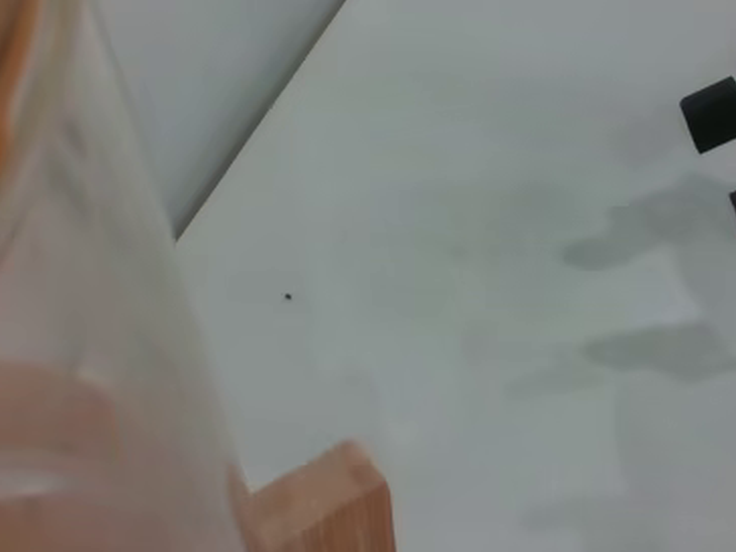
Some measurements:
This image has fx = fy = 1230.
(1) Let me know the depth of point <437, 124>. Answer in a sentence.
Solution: The distance from the camera to point <437, 124> comes out to 52.8 cm.
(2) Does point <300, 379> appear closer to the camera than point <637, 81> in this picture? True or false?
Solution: True
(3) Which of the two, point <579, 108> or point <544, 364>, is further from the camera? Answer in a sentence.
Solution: Of point <579, 108> and point <544, 364>, the more distant from the viewpoint is point <579, 108>.
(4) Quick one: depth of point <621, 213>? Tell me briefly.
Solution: The range from the camera to point <621, 213> is 48.7 cm.
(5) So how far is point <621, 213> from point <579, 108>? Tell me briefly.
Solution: From point <621, 213> to point <579, 108> it is 6.2 cm.
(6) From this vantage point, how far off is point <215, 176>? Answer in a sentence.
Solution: Relative to the camera, point <215, 176> sits at a depth of 53.1 cm.
